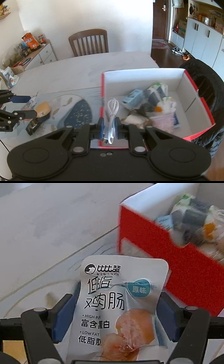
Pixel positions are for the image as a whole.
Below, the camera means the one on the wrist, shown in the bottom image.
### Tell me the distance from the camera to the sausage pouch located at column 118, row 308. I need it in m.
0.147

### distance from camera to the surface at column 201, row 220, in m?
0.404

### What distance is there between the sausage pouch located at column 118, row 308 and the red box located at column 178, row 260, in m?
0.183

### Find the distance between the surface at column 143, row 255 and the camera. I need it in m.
0.353

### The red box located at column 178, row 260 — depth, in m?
0.302

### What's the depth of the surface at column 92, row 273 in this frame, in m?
0.165

